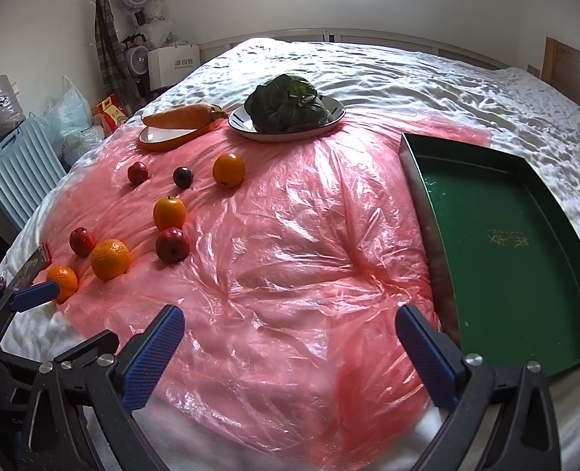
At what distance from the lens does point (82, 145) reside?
102.7 centimetres

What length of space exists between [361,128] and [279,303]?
11.41 inches

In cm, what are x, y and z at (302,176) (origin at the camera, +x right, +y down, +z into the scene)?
(1.3, -6.1, 25.5)

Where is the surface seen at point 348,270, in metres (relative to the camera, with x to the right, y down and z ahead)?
(0.045, 0.027, 0.190)

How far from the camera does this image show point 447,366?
0.060m

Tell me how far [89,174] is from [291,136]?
1.201ft

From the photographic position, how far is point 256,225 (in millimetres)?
217

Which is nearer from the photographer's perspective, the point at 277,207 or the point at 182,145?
the point at 277,207

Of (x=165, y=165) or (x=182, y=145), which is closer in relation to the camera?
(x=165, y=165)

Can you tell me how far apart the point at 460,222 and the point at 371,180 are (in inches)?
4.11

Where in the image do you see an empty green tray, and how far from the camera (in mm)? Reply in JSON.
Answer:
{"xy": [501, 237], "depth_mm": 194}

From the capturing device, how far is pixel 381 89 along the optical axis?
1.410 feet

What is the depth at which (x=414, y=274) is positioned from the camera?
17.4cm

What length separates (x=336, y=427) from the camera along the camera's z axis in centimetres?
10.8

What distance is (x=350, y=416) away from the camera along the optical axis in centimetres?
11.0

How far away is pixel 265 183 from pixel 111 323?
0.199 meters

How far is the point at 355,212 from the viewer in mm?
217

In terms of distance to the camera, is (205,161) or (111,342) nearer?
(111,342)
